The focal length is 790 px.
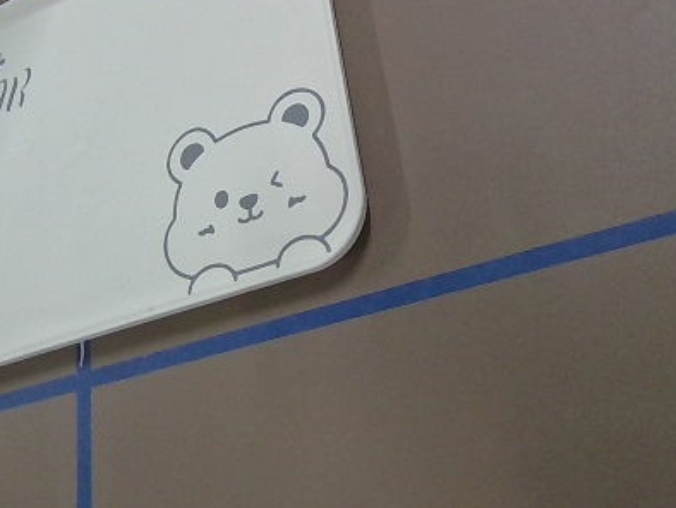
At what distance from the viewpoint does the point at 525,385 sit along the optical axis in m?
0.348

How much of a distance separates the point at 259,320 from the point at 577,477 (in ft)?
0.564

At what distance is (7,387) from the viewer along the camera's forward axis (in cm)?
48.1

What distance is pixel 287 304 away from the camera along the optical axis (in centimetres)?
41.1

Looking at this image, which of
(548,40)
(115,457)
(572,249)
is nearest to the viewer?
(572,249)

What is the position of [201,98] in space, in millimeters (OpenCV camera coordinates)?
(-82, -93, 471)

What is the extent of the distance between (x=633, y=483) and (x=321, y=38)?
276 millimetres

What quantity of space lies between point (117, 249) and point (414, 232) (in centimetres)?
18.5

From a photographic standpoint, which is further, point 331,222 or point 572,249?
point 331,222

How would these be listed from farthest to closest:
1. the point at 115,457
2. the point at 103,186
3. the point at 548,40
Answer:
the point at 103,186, the point at 115,457, the point at 548,40

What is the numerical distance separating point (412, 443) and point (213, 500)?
0.355 ft

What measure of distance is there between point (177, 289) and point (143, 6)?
20.2 centimetres

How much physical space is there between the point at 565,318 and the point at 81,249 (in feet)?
0.946

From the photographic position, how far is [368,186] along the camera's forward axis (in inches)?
16.02

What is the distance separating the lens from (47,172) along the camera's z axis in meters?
0.513

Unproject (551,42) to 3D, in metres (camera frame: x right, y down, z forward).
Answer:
(0.104, -0.104, 0.382)

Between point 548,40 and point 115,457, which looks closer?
point 548,40

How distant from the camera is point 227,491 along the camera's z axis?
0.399 meters

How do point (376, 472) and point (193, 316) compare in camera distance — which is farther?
point (193, 316)

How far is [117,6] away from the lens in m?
0.526

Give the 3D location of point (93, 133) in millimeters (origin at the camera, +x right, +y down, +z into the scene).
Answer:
(-157, -78, 504)

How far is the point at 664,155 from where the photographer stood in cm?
34.5

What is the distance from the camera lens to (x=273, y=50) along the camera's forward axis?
1.496 ft
